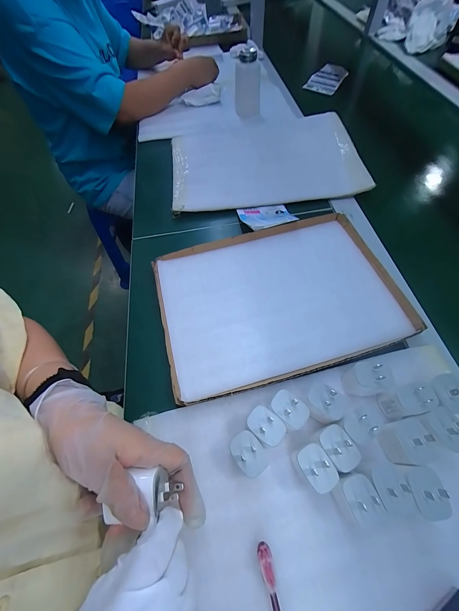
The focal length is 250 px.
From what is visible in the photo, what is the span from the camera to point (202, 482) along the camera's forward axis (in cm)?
28.8

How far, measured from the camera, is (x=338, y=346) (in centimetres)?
36.3

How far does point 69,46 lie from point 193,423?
0.850 meters

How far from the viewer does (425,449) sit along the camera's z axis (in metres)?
0.252

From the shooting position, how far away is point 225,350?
0.361 metres

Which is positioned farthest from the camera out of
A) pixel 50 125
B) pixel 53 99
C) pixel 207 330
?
pixel 50 125

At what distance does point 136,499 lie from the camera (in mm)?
197

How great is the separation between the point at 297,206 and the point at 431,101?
1.036 m

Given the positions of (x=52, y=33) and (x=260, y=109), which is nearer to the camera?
(x=52, y=33)

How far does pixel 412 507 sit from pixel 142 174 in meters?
0.729

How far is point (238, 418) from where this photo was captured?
0.318 metres

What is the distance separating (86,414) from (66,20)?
0.827m

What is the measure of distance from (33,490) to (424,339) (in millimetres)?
452

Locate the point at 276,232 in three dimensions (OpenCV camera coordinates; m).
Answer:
(0.085, -0.133, 0.464)

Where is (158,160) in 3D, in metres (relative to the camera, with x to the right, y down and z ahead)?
(-0.175, -0.358, 0.628)

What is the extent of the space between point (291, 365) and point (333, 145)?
0.518 metres

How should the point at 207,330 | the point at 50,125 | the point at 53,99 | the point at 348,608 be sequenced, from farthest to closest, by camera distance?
the point at 50,125
the point at 53,99
the point at 207,330
the point at 348,608

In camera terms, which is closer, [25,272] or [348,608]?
[348,608]

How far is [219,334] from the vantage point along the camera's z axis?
0.374 metres

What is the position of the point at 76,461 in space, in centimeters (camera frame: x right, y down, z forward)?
(-11.7, 12.0, 19.5)

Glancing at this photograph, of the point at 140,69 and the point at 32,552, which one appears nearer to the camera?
the point at 32,552

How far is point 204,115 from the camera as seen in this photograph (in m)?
0.706

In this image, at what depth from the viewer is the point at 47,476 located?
0.643 feet
